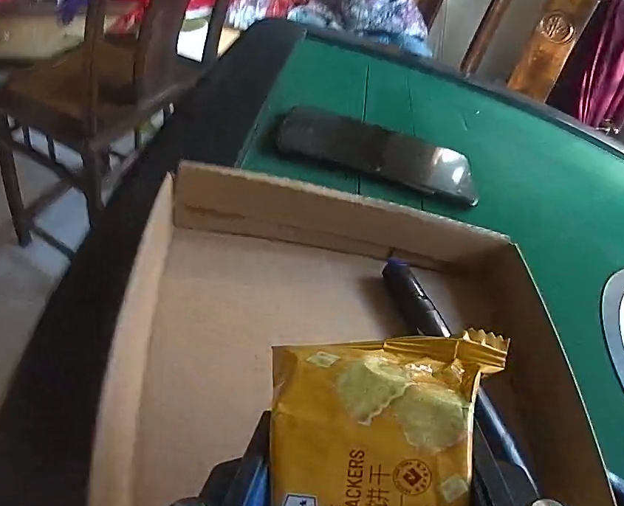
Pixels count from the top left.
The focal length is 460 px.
Q: what is distance of the cardboard tray located at (196, 337) to the camera
In inches, please. No need to be exact. Digits only.
A: 8
Q: what is distance of the black pen located at (418, 307) to the camera
In inches, please. No need to be exact. Digits only.
A: 9
Q: what is distance of the yellow cheese cracker packet located at (374, 470) to the camera
In inches, please. No need to be exact. Digits only.
A: 3
